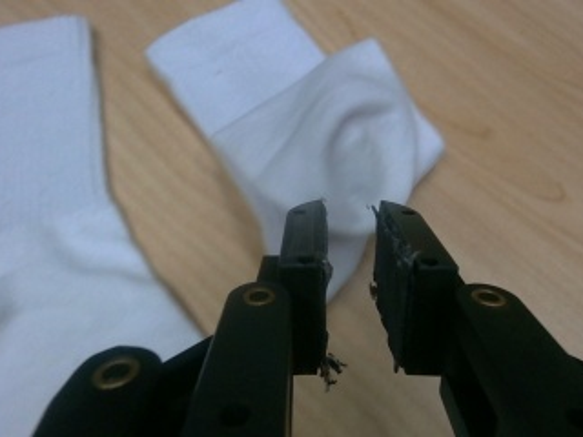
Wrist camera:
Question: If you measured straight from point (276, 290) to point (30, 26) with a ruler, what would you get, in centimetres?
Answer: 19

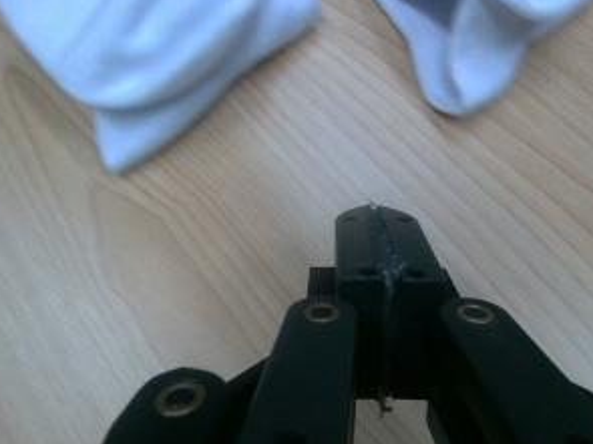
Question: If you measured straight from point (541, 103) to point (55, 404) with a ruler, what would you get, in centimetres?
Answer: 18

